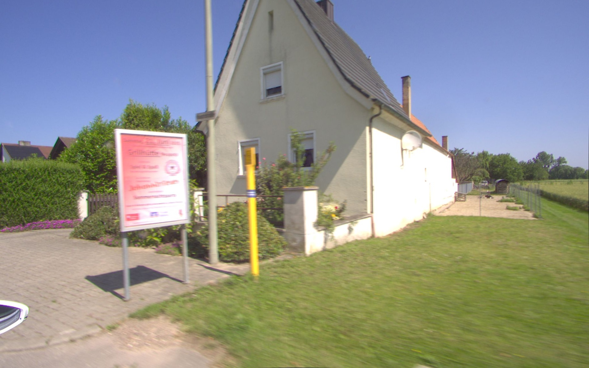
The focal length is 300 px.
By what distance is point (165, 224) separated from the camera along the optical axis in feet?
13.9

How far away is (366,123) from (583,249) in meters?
6.95

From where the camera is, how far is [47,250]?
717cm

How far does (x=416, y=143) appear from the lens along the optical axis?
13.2m

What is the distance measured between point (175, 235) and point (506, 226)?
44.5ft

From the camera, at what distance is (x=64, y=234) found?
30.7ft

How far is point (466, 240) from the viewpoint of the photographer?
9.59m

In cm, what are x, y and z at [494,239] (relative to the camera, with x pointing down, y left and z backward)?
(158, -652, -983)

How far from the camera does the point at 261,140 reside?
12.2 meters

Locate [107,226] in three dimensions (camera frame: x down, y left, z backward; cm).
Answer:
(100, 531, -855)

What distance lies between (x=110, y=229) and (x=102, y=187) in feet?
23.9

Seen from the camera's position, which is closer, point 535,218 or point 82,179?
point 82,179

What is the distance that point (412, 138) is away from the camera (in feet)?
43.4

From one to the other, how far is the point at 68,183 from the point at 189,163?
10.5 metres

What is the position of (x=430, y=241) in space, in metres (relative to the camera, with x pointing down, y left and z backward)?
(1.51, -4.15, -9.19)

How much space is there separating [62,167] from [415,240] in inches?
529

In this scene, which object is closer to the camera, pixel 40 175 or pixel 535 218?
pixel 40 175

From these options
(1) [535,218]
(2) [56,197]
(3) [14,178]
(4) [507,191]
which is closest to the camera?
(3) [14,178]

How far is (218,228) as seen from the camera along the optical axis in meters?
6.09

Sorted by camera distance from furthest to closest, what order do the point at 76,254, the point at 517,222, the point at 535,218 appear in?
the point at 535,218, the point at 517,222, the point at 76,254

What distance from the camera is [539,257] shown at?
7041 millimetres

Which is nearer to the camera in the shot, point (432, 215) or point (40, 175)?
point (40, 175)

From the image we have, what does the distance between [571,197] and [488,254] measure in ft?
82.9
